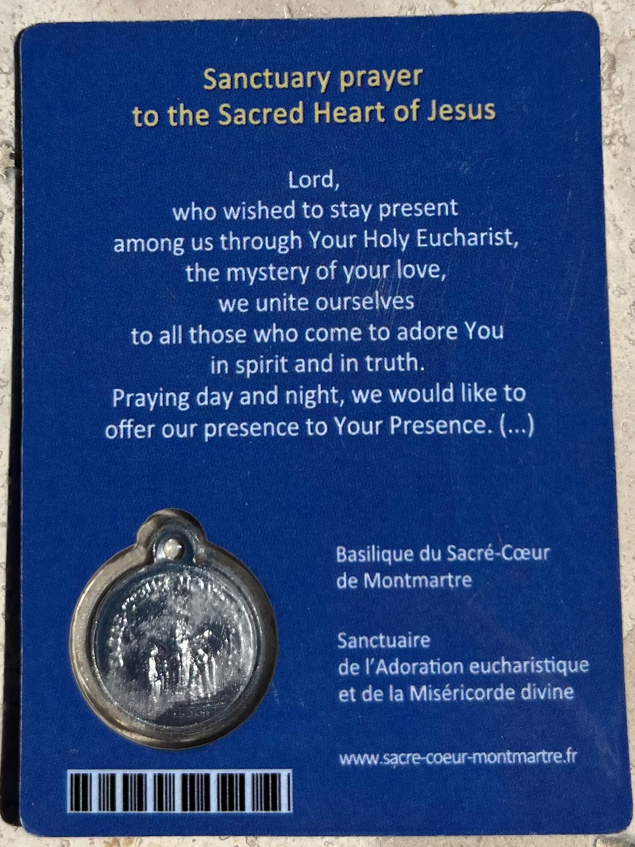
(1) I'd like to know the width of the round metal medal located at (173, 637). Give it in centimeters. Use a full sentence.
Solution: The round metal medal located at (173, 637) has a width of 2.1 centimeters.
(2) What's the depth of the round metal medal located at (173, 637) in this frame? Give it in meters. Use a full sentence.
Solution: The round metal medal located at (173, 637) lies at roughly 0.115 meters from the camera.
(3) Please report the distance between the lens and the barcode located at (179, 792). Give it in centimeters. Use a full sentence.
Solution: The estimated depth of the barcode located at (179, 792) from the camera is 11.6 centimeters.
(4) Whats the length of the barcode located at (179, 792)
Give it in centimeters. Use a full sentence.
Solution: Tip to tip, the barcode located at (179, 792) measures about 2.3 centimeters.
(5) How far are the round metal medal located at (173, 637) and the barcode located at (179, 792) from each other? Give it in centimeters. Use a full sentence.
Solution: The barcode located at (179, 792) lies at a distance from the round metal medal located at (173, 637) of about 1.6 centimeters.
